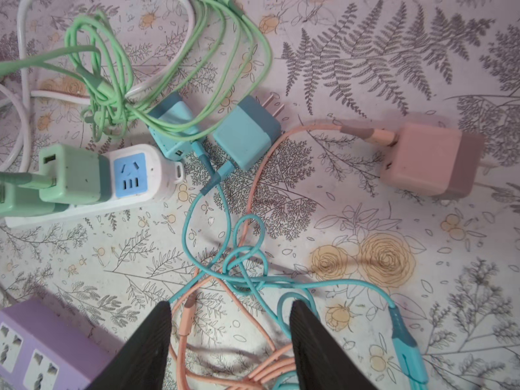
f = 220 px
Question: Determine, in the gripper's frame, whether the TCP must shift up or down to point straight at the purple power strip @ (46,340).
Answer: down

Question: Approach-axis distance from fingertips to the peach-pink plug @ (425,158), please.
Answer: 82 millimeters

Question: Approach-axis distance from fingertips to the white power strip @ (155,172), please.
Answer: 120 millimeters

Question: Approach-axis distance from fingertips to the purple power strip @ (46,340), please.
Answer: 62 millimeters

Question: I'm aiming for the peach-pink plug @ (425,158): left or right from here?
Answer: right

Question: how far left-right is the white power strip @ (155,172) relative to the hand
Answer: left 69 millimeters

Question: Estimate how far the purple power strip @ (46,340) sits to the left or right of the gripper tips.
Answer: left 175 millimeters

